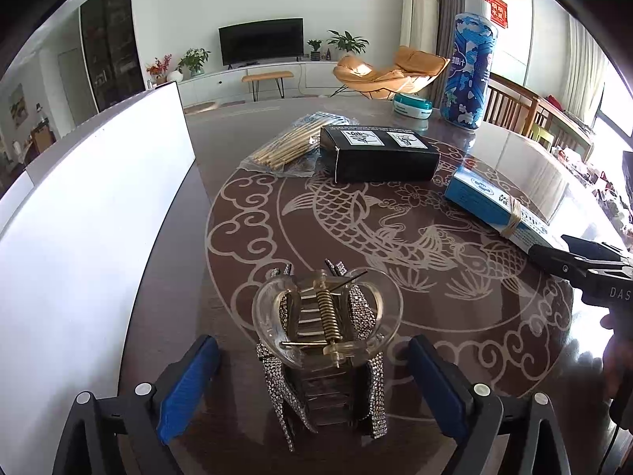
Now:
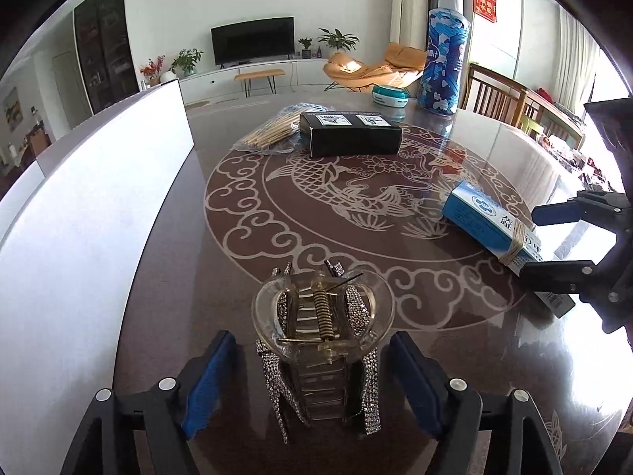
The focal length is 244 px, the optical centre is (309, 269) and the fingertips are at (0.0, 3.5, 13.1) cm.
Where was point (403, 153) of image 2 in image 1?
[437, 178]
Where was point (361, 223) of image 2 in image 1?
[401, 281]
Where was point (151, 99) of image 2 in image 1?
[148, 102]
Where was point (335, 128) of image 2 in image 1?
[367, 149]
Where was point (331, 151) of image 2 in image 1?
[357, 175]
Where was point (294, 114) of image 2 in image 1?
[312, 125]
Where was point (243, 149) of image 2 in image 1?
[253, 168]
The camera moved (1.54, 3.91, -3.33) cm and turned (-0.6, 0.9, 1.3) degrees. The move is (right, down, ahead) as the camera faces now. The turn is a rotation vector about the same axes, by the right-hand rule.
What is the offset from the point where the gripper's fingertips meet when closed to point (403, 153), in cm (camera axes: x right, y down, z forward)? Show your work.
In image 1: (437, 178)
Lens distortion: too large to triangulate
Depth ~ 25.0 cm
Right of the camera ~ 11.1 cm
Down from the camera ~ -13.8 cm
Offset = (right, down, depth) - fingertips = (11.1, -13.8, 25.0) - (0.0, 3.5, 13.1) = (11.1, -17.3, 11.9) cm
Between the fingers? no
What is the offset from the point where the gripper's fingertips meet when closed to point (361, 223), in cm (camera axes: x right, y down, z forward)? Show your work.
In image 1: (401, 281)
Lens distortion: small
Without the rotation = (401, 281) rotated by (0.6, -0.9, -1.3) degrees = (397, 276)
Shift in y = 276 - 223 = 53 px
Pixels from centre = 276 - 269 = 7 px
Depth = (focal length * move down - pixels from centre * move ahead) / shift = (244 * 3.91 - 7 * (-3.33)) / 53 = (954.04 - (-23.31)) / 53 = 977.35 / 53 = 18.4 cm
Right of the camera ~ 4.0 cm
Down from the camera ~ -3.6 cm
Offset = (right, down, depth) - fingertips = (4.0, -3.6, 18.4) - (0.0, 3.5, 13.1) = (4.0, -7.1, 5.3) cm
Between the fingers? no
